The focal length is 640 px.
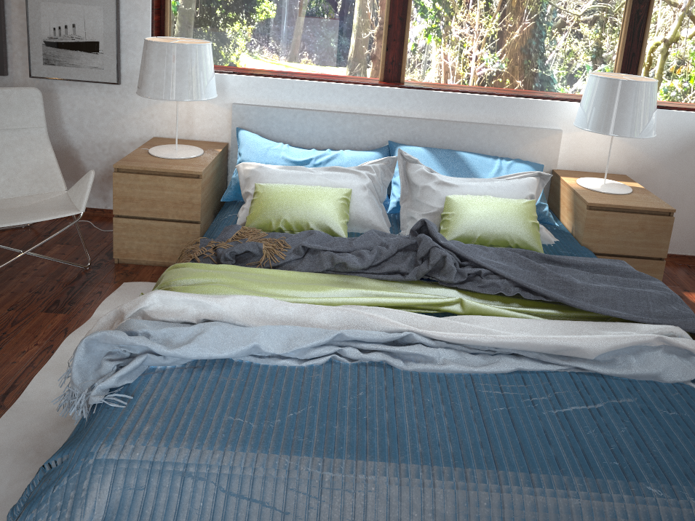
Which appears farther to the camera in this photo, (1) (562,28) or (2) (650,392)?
(1) (562,28)

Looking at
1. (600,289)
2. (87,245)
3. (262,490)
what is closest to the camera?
(262,490)

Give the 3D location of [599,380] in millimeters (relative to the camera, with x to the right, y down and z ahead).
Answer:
(780, 363, 2060)

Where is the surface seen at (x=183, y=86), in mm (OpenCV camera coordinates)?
(-803, -840, 3006)

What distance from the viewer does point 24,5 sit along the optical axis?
131 inches

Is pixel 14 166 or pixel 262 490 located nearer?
pixel 262 490

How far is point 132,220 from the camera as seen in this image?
3.13 metres

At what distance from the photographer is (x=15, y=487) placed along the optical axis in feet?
6.17

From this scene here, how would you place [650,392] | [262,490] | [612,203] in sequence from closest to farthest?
[262,490], [650,392], [612,203]

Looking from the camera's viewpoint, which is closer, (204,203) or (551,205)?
(204,203)

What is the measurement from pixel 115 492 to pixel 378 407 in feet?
2.24

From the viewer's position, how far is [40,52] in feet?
11.1

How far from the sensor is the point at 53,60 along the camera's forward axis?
341 centimetres

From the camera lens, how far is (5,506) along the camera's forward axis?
1.82 metres

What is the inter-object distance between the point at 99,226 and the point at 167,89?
3.46 feet

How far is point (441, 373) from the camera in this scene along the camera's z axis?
203 centimetres

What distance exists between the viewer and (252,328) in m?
2.00

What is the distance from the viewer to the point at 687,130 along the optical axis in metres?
3.51

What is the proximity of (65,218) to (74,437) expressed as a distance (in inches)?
90.0

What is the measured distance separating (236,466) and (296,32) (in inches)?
101

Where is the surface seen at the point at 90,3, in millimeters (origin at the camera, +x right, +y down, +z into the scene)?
(-1398, -1379, 3272)

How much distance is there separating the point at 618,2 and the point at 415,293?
2.27m

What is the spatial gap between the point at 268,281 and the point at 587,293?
113cm
